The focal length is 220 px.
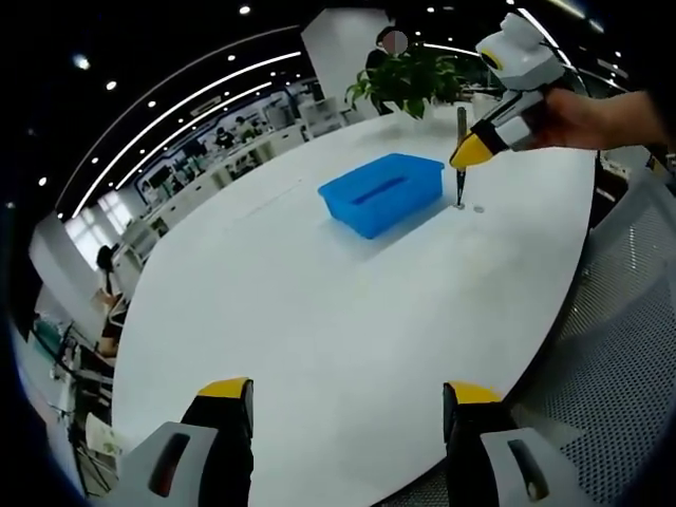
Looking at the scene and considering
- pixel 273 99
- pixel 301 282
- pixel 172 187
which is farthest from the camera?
pixel 273 99

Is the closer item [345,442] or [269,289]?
[345,442]

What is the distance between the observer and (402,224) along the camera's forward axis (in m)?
0.294

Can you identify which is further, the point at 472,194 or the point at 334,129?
the point at 334,129

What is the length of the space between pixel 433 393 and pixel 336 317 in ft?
0.393

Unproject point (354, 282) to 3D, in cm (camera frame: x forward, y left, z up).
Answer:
(24.9, -0.4, -1.0)

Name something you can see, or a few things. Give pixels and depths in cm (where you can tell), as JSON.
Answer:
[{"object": "container", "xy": [380, 192]}, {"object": "potted plant", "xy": [412, 74]}, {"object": "tweezers", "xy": [461, 181], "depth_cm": 21.4}]

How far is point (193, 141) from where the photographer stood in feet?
11.967

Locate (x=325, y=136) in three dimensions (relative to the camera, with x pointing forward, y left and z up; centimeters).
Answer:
(94.5, 12.3, 67.2)

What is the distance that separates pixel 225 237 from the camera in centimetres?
45.4

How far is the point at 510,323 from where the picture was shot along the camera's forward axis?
0.524 feet

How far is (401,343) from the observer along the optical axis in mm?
184

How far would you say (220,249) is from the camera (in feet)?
1.372

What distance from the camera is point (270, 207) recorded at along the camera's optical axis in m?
0.474

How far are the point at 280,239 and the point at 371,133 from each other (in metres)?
0.645

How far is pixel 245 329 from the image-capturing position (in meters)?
0.246

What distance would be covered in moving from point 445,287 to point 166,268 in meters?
0.690

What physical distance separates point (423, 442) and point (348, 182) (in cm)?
35.6
